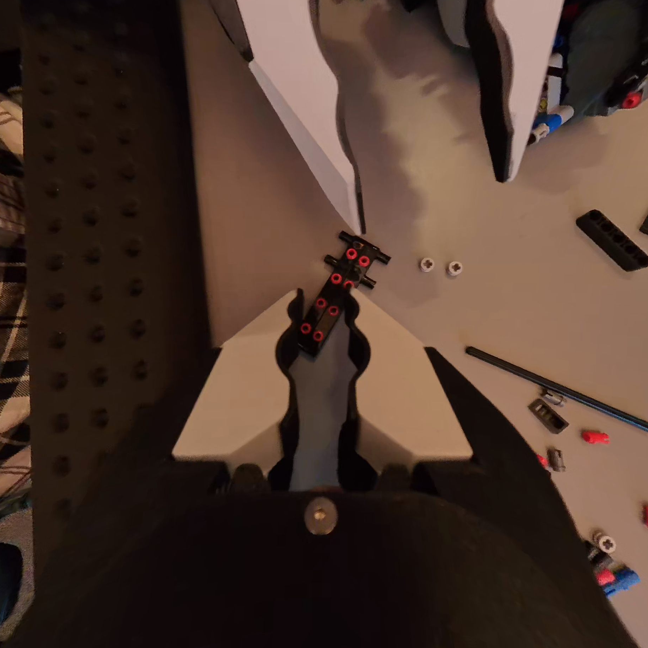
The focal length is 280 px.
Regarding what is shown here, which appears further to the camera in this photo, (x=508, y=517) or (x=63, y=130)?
(x=63, y=130)

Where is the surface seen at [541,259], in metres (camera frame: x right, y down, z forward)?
(0.120, -0.036, 0.157)

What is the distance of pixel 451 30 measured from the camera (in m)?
0.11

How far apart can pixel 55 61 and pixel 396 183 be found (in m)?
0.21

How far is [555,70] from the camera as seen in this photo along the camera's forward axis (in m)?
0.13

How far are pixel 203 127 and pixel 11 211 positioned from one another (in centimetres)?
12.0

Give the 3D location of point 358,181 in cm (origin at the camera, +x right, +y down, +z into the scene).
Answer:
(1.2, -5.0, 9.8)

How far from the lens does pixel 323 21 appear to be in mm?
178

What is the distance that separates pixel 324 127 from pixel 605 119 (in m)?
0.18

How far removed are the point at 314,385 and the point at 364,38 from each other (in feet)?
0.71

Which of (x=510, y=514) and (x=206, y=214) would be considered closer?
(x=510, y=514)

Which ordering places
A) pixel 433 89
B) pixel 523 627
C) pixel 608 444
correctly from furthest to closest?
pixel 433 89 → pixel 608 444 → pixel 523 627

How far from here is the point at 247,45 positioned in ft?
0.25

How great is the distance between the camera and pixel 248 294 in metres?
0.17

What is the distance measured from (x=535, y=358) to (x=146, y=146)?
244 mm

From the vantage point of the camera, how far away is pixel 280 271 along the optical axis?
6.59 inches

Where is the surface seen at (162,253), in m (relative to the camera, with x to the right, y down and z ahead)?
(-0.088, -0.039, 0.154)

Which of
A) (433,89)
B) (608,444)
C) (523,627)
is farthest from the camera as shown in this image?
(433,89)

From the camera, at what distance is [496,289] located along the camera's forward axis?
0.516ft

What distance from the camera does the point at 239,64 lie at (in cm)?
18.1

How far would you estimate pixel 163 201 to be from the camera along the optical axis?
15.8 centimetres

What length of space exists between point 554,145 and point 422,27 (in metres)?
0.11

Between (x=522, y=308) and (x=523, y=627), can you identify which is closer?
(x=523, y=627)
